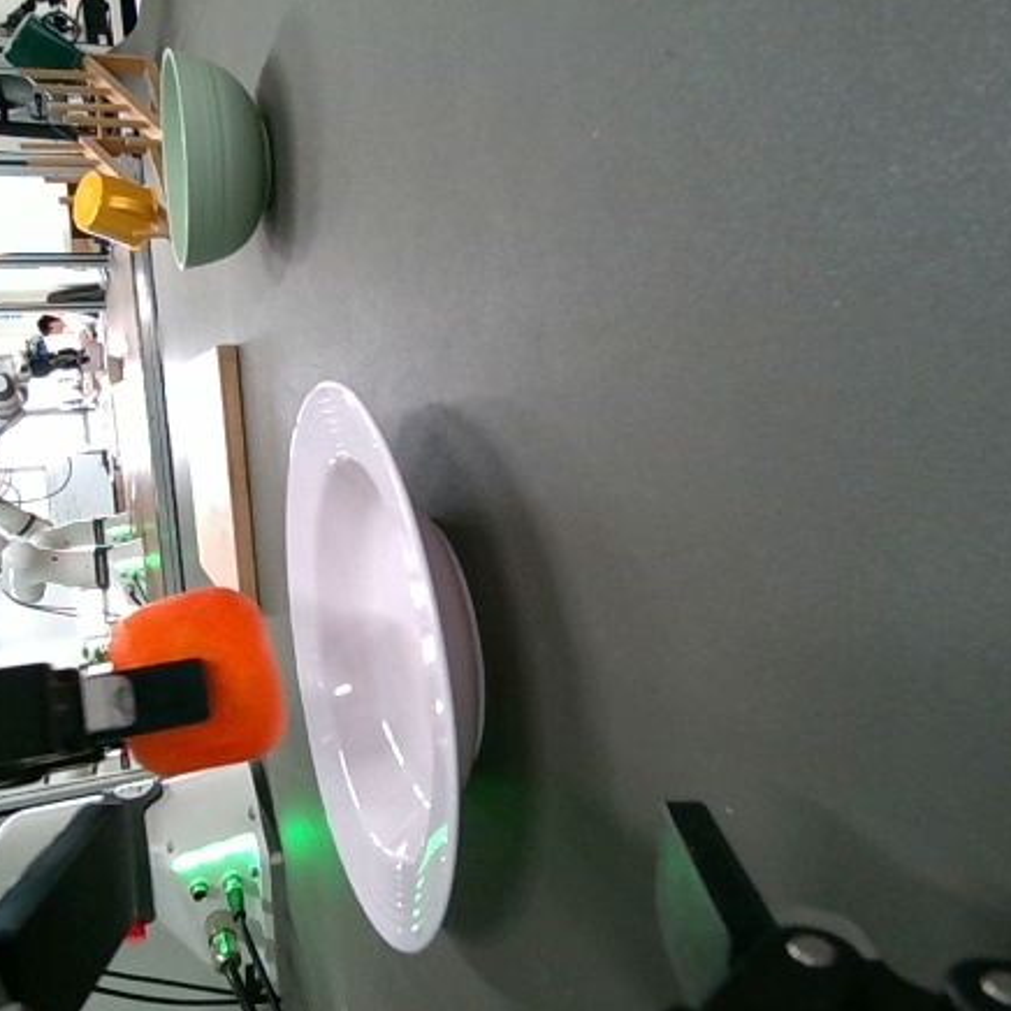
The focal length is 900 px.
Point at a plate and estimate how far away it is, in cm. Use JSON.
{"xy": [390, 673], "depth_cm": 38.6}
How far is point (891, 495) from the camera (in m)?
0.150
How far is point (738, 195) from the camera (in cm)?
17.7
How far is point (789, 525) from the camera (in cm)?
17.3
